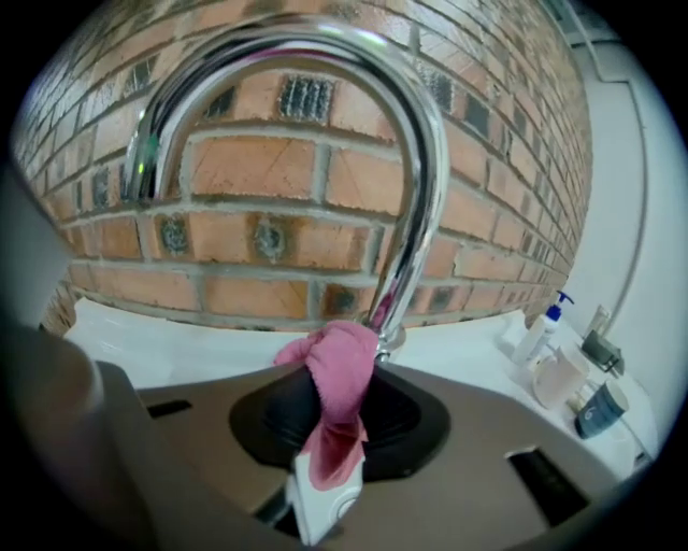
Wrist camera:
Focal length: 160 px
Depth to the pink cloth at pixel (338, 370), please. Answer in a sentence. I'd say 3.1 in.
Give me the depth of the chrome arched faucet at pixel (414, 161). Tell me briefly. Estimated at 2.4 in.
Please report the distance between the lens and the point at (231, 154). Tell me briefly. Somewhere near 3.9 in.
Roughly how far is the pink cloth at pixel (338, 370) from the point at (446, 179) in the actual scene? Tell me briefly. approx 4.4 in
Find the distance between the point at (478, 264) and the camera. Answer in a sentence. It's 8.2 in away.
